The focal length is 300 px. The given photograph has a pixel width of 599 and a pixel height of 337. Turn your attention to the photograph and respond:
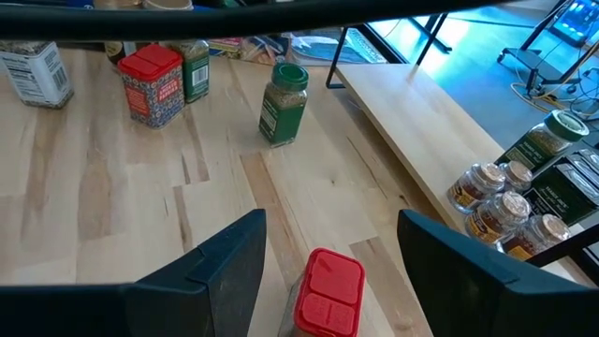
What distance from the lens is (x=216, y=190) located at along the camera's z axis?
14.14 inches

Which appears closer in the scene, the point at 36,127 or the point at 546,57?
the point at 36,127

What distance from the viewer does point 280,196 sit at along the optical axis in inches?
14.81

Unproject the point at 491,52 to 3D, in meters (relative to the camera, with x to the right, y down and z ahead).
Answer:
(2.039, -1.287, 3.287)

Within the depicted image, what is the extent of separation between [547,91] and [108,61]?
3.704 meters

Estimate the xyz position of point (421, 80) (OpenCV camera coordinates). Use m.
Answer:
(0.218, -0.168, 0.567)

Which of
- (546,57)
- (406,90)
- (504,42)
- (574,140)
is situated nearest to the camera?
(574,140)

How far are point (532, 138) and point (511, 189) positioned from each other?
0.260 ft

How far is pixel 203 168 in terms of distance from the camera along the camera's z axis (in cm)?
37.6

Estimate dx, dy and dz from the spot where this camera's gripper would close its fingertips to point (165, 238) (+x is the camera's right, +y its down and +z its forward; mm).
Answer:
(-155, 51, 198)

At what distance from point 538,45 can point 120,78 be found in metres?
4.304

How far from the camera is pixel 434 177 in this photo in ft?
1.316

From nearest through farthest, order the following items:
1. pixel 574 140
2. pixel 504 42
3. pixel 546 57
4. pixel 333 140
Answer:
pixel 574 140 < pixel 333 140 < pixel 546 57 < pixel 504 42

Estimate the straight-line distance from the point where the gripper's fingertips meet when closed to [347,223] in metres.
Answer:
0.273

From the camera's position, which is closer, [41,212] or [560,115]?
[41,212]

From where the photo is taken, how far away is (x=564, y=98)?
2.944m

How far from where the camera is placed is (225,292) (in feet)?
0.219

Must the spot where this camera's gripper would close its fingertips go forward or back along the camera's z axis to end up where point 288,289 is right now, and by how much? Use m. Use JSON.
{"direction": "forward", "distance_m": 0.196}

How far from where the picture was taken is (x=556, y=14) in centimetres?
325.9

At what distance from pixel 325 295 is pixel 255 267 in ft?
0.506

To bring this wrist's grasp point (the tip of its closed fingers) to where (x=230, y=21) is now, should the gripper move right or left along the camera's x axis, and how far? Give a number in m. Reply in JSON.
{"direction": "left", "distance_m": 0.029}

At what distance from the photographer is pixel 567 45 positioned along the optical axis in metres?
3.431

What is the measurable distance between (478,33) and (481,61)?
28.99 inches

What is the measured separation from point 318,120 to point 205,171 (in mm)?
205

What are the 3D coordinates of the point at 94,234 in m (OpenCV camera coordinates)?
(-0.207, 0.063, 0.292)

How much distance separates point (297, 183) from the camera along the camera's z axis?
0.395 m

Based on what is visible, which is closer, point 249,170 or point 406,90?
point 249,170
